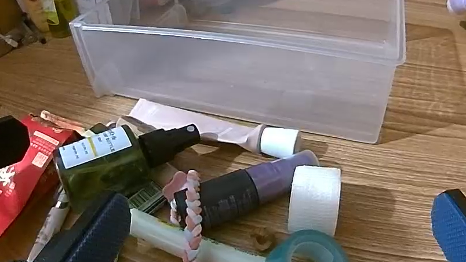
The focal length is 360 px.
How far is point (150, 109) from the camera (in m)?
0.276
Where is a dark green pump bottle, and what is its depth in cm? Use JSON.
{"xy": [113, 161], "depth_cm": 18.1}
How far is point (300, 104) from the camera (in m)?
0.244
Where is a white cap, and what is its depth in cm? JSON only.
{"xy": [316, 199], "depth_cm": 17.4}
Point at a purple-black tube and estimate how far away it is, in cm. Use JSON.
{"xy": [246, 190], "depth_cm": 19.4}
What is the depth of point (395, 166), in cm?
23.1
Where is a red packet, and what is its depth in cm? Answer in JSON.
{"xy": [3, 196], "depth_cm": 18.0}
